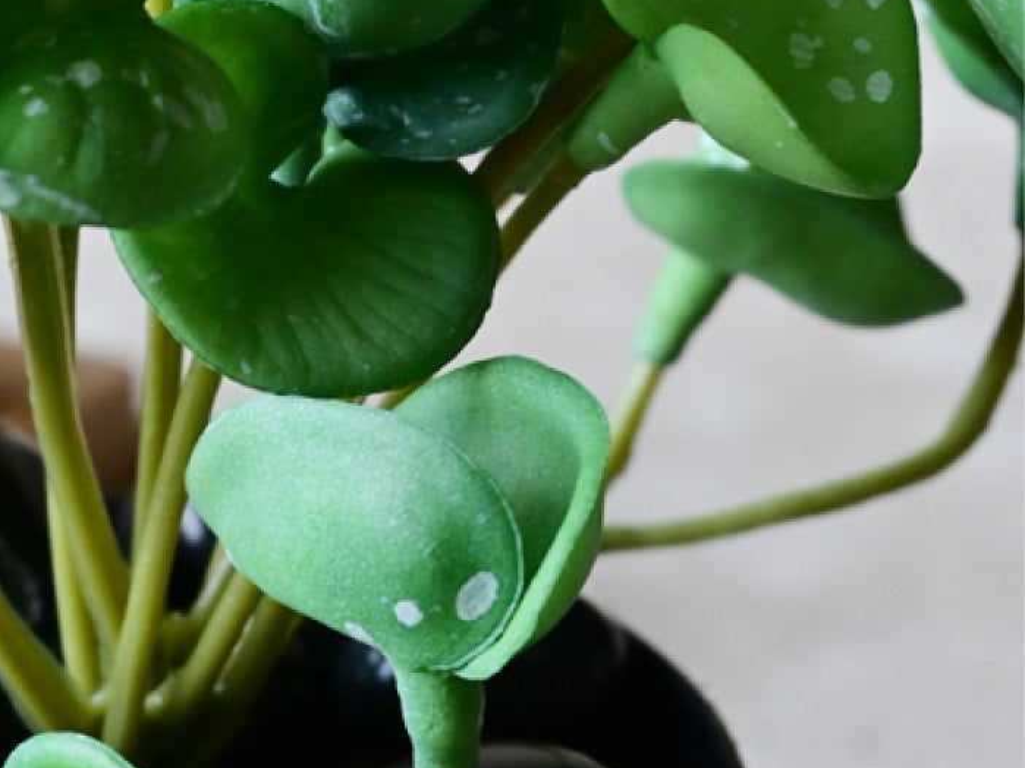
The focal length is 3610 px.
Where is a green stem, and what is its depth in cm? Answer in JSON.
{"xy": [65, 419], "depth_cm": 32.0}
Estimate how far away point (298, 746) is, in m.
0.37
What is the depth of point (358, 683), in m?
0.37
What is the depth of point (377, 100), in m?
0.30
